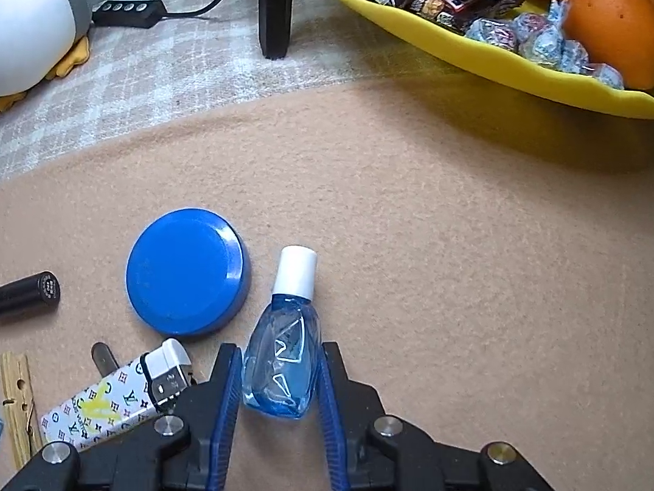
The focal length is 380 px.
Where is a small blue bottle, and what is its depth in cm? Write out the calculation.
Location: (283, 359)
Endpoints: (270, 417), (302, 246)
Span in pixels = sqrt((302 - 270)^2 + (417 - 246)^2) = 174 px
Physical span: about 5.9 cm
Depth = focal length * physical span / span in pixels = 380 * 5.9 / 174 = 12.9 cm
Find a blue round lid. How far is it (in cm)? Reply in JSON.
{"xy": [188, 273], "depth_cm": 13.8}
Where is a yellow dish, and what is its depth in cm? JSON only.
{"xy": [489, 48], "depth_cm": 10.0}
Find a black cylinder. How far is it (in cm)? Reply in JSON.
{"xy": [19, 296], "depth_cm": 15.0}
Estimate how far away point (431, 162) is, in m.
0.15
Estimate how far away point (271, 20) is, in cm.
16.6
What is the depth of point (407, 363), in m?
0.13
